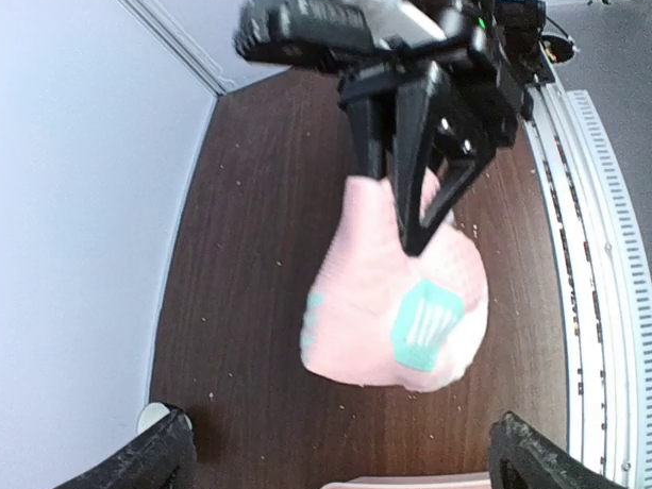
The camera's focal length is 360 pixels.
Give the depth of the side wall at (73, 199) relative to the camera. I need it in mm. Around 556 mm.
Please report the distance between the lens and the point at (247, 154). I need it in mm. Around 738 mm.
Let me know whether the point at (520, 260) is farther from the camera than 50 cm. No.
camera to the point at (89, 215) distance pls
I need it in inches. Around 23.0 in.
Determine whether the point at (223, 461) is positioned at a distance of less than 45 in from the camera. Yes.
